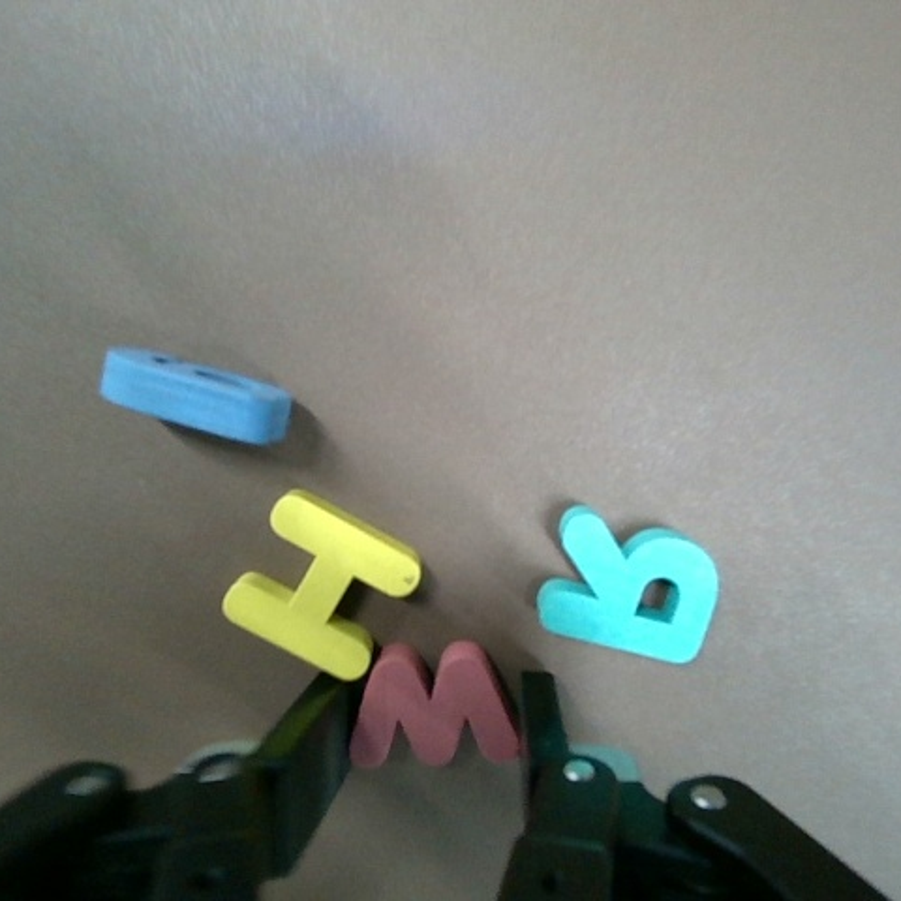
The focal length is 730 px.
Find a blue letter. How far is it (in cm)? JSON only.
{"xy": [194, 391], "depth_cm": 11.9}
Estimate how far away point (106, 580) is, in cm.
14.7
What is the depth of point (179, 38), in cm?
13.1
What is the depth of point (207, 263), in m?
0.137
